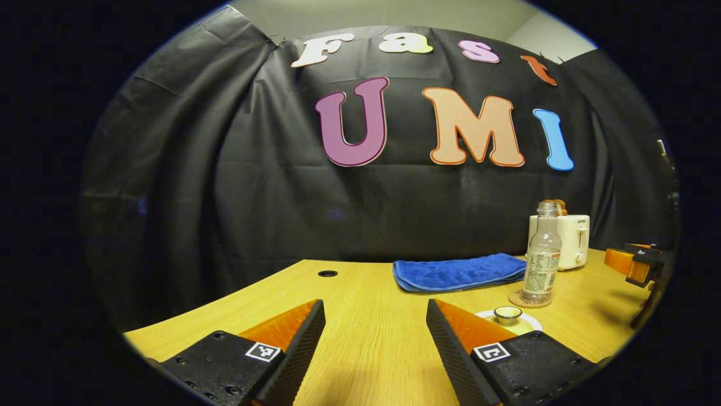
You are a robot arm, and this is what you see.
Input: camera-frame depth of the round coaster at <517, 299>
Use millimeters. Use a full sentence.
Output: The round coaster at <517, 299> sits 243 mm from the camera.
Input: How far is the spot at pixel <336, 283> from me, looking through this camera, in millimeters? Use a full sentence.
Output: The distance from the camera to the spot at pixel <336, 283> is 423 mm.
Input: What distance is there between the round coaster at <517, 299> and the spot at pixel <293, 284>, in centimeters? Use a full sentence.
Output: The estimated distance from the spot at pixel <293, 284> to the round coaster at <517, 299> is 45.6 cm.
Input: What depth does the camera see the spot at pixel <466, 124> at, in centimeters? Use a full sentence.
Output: The spot at pixel <466, 124> appears at a camera distance of 53.2 cm.
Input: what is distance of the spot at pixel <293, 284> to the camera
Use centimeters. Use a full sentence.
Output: In this image, the depth of the spot at pixel <293, 284> is roughly 39.9 cm.
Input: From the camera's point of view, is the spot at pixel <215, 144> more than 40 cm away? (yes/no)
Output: yes
